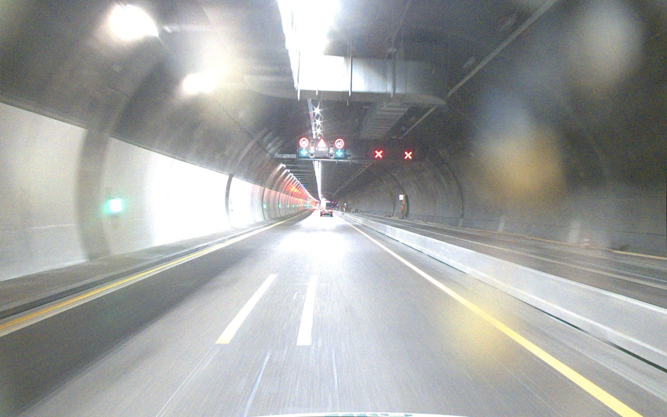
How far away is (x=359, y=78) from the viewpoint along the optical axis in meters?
19.6

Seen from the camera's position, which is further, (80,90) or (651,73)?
(651,73)

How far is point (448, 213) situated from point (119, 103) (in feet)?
126

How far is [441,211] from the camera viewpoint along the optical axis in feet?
172

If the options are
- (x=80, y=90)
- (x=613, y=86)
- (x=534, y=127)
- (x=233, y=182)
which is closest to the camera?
(x=80, y=90)

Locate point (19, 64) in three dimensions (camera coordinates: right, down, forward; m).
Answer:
(-5.53, -2.33, 9.71)

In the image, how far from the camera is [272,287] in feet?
34.5

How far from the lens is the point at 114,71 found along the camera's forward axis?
13.0 m

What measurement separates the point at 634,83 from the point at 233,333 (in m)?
15.2

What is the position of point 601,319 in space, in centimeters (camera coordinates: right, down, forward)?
(321, 133, 685)

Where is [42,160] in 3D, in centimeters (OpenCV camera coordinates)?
(-609, -87, 1152)

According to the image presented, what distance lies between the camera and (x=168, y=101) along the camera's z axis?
1715 centimetres

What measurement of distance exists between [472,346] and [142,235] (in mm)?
13472

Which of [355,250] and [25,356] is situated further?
[355,250]

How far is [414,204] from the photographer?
67314 millimetres

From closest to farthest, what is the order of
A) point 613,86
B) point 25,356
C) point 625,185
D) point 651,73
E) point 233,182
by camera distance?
point 25,356, point 651,73, point 613,86, point 625,185, point 233,182

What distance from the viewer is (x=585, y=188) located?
926 inches

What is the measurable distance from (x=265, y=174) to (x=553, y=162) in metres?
28.6

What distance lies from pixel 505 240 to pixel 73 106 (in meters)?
20.1

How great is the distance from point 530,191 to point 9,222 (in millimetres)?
25381

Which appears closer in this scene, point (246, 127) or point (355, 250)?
point (355, 250)

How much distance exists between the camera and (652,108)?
17.0 m

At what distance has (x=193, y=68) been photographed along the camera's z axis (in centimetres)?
1696
